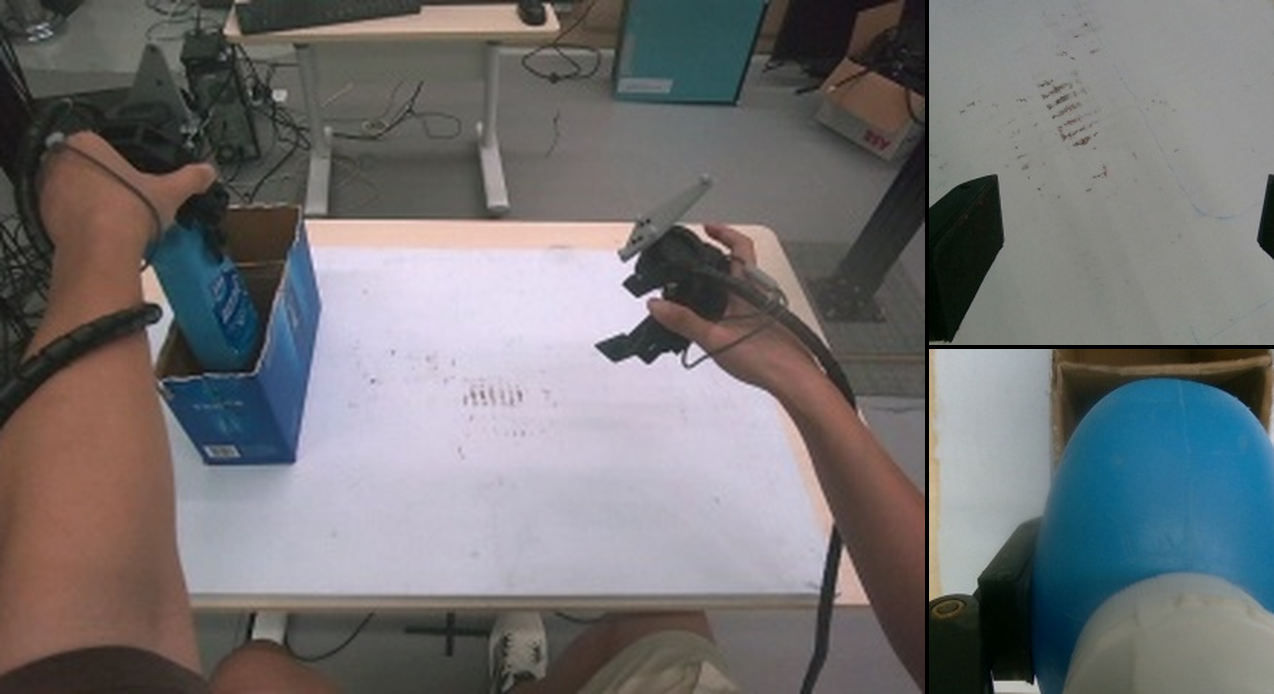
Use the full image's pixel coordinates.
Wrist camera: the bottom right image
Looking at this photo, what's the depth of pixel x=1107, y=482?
7.6 cm
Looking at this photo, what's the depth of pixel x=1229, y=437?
8.0 cm
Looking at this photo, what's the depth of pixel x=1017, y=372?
32.1 cm
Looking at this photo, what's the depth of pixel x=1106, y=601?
6.7 cm
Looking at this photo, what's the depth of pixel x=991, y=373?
32.3 cm
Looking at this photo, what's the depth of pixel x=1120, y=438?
8.0 cm
